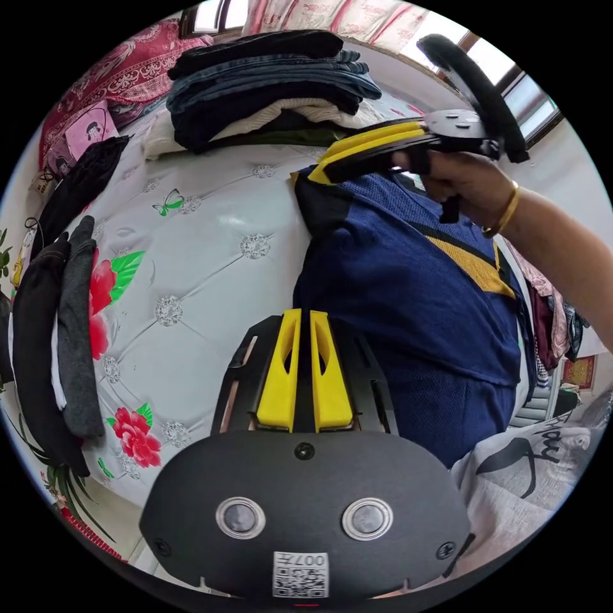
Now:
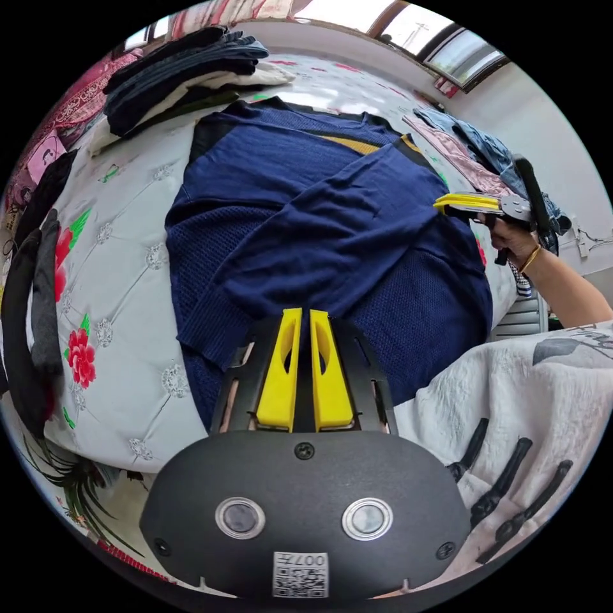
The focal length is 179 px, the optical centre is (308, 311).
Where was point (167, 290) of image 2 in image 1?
hidden
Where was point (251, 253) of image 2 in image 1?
hidden
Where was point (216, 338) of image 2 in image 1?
hidden
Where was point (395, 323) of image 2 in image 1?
[444, 447]
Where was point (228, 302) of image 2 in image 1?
hidden
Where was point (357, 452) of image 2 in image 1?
on the gripper
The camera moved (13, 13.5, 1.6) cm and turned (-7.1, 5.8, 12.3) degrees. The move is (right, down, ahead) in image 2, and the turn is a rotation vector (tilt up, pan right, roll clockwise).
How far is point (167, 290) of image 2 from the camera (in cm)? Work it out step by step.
In image 1: hidden, so can't triangulate
Estimated depth ≈ 17.3 cm
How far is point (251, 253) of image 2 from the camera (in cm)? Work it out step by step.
In image 1: hidden, so can't triangulate
Estimated depth ≈ 19.2 cm
